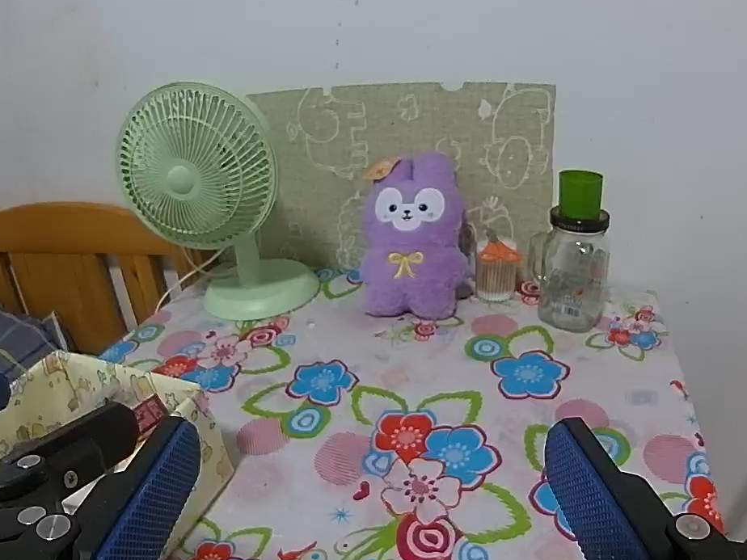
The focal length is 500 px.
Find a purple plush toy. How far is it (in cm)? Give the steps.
Location: (413, 266)
Opposite edges: (365, 235), (458, 235)
Size in pixels = 458 - 365 = 93 px
True size ≈ 11.9 cm
Distance = focal length · true size / size in pixels = 500 · 11.9 / 93 = 64.0 cm
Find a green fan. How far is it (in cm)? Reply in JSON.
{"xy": [197, 164], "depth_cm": 52.9}
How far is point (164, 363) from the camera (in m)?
0.572
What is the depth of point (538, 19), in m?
0.550
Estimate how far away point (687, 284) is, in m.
0.631
